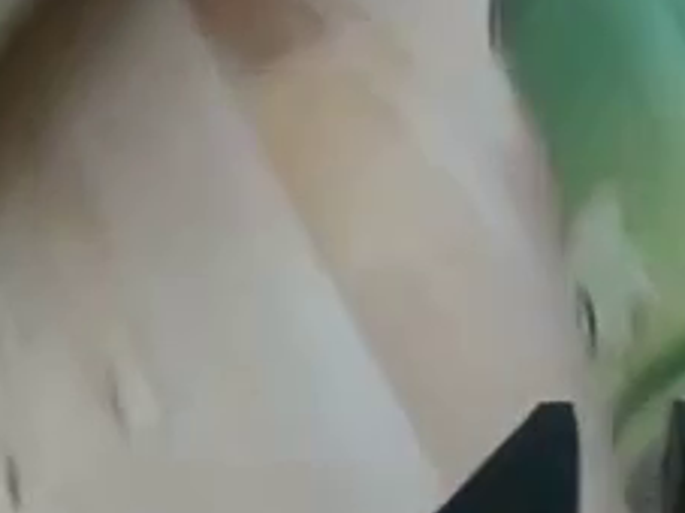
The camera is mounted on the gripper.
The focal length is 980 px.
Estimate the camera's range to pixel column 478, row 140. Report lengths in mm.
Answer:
~230 mm
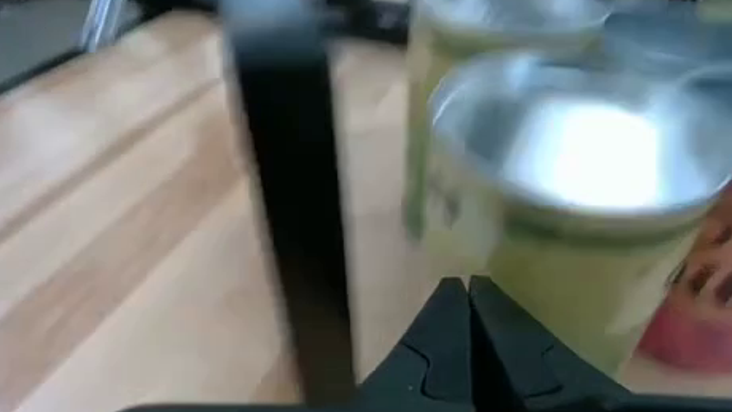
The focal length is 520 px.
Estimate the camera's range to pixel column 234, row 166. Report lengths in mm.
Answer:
~354 mm
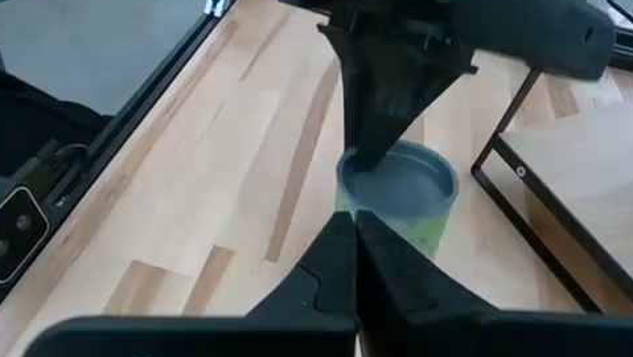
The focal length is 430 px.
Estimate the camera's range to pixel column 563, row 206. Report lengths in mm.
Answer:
~295 mm
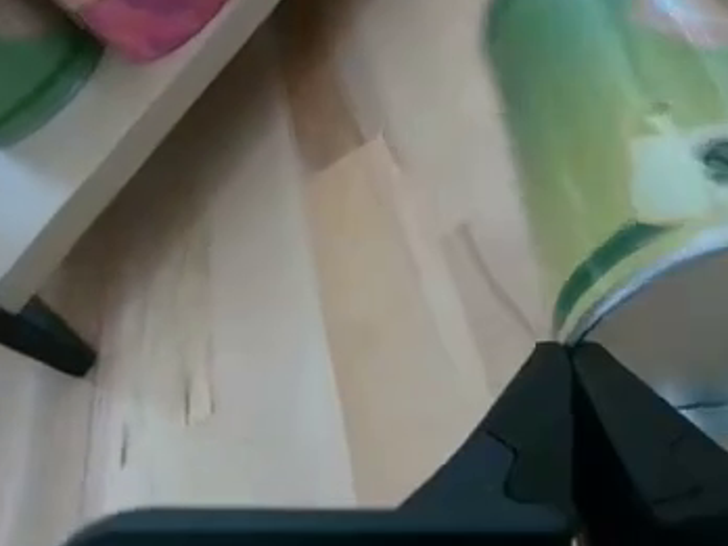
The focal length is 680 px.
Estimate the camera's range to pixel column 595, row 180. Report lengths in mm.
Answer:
~108 mm
